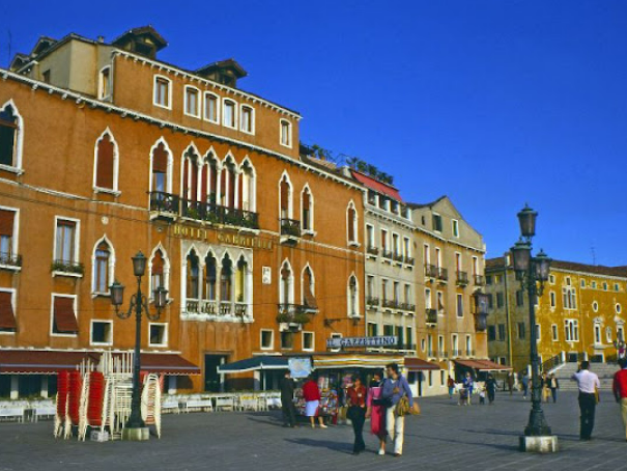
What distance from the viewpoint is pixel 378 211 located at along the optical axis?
4650 cm

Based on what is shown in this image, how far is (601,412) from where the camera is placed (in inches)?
1062

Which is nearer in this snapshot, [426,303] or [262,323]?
[262,323]

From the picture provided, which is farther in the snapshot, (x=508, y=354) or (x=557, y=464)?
(x=508, y=354)

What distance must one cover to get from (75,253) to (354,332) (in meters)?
18.1

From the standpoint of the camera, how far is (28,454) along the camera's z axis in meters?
14.2

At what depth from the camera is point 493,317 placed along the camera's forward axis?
70211 mm

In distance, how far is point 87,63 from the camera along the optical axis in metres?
32.9

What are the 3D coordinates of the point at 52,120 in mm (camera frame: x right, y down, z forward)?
(-9929, -4355, 28979)

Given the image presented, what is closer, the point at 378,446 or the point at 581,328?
the point at 378,446

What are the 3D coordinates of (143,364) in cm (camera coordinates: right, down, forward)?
(-654, 497, 2926)

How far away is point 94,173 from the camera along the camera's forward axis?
98.8 ft

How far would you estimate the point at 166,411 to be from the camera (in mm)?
28823

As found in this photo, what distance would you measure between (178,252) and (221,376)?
5936mm

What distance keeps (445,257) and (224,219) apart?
23.8 m

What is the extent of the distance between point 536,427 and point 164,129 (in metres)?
23.2

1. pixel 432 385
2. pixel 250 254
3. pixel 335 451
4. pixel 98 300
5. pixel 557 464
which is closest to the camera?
pixel 557 464

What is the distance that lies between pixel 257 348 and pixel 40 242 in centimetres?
1146

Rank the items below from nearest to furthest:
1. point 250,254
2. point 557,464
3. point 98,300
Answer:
1. point 557,464
2. point 98,300
3. point 250,254

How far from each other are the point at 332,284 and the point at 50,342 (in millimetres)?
16999

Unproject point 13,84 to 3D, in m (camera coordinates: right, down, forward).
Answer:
(-10.99, -5.54, 28.00)

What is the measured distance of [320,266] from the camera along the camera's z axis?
40093mm

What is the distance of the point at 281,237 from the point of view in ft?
123
